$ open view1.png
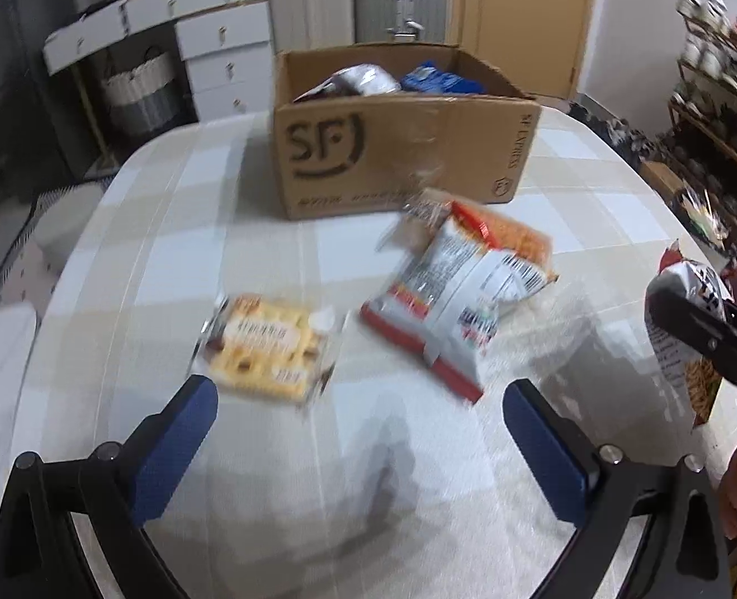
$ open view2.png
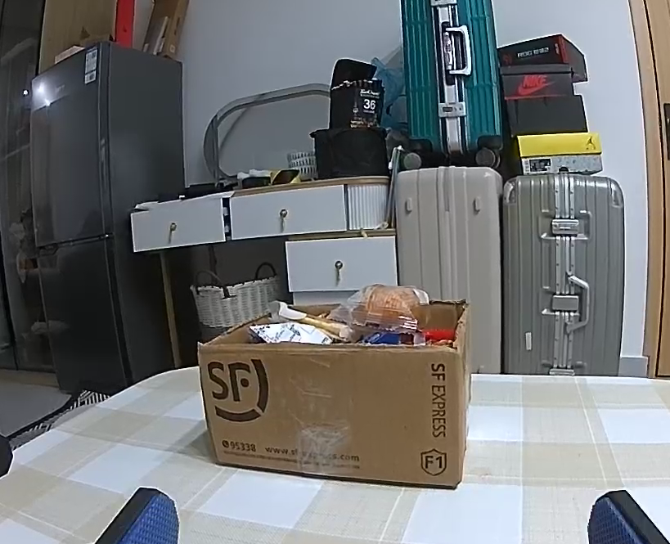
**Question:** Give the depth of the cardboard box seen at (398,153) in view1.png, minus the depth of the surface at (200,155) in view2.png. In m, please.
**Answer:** -2.032 meters

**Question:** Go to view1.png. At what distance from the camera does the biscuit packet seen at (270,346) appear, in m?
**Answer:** 0.201 meters

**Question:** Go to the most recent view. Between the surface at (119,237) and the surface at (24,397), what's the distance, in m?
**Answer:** 1.018 meters

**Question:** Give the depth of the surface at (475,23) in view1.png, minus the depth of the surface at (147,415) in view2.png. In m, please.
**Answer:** 0.880 meters

